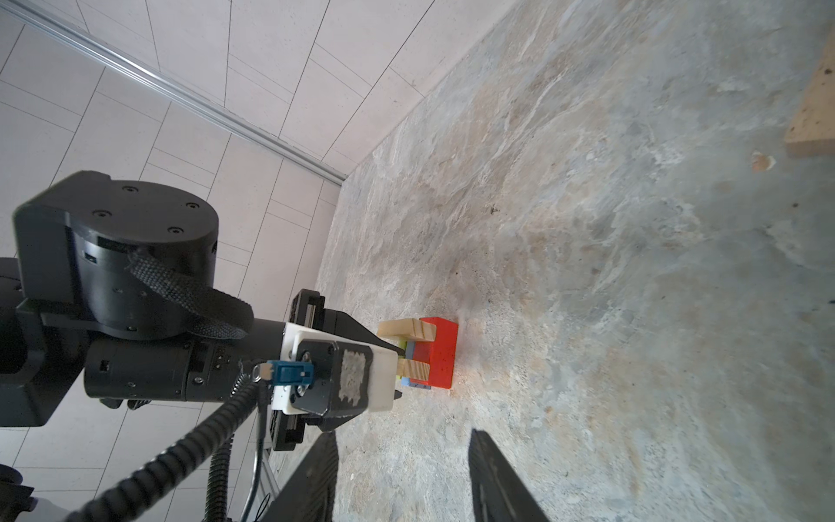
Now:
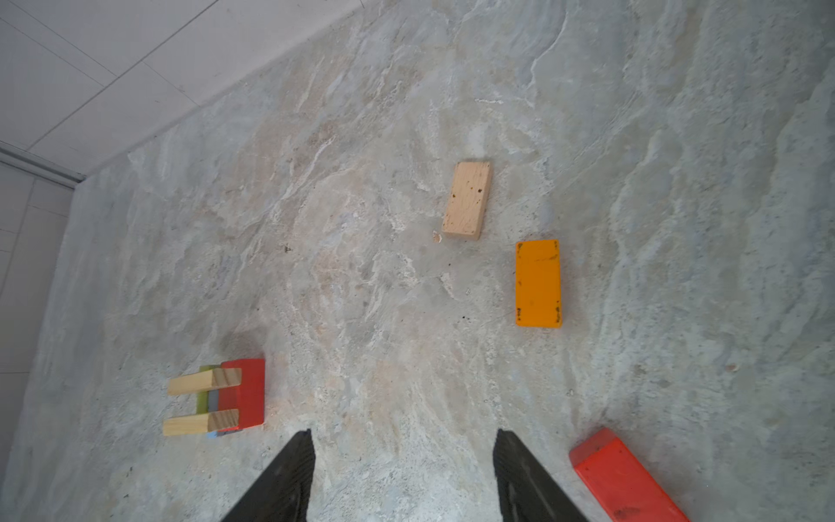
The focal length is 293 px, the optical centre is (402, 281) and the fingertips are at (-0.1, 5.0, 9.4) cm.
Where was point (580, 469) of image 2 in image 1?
out of view
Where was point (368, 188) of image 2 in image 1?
[614, 117]
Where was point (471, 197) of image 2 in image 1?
out of view
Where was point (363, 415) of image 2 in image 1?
[577, 418]
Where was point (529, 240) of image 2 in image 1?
out of view
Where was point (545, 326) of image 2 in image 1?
out of view
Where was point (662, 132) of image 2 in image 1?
out of view
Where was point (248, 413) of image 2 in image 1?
[438, 372]
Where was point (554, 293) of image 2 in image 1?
out of view
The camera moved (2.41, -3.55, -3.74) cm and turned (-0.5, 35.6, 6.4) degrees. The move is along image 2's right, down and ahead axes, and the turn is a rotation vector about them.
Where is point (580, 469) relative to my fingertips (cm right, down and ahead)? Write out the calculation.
Same point in image 1: out of view, so can't triangulate
Depth ~ 16.4 cm
Right of the camera ~ 10.0 cm
Down from the camera ~ 9.8 cm
Offset = (right, down, depth) - fingertips = (10.0, 9.8, 16.4) - (-0.1, 5.0, 9.4) = (10.1, 4.8, 7.0) cm
Would closing now pinch that exact spot? no
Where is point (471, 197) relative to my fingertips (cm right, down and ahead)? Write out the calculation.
Same point in image 1: out of view, so can't triangulate
Depth ~ 24.0 cm
Right of the camera ~ 5.6 cm
Down from the camera ~ -6.4 cm
Offset = (right, down, depth) - fingertips = (5.6, -6.4, 24.0) - (-0.1, 5.0, 9.4) = (5.7, -11.4, 14.6) cm
Would closing now pinch that exact spot? no
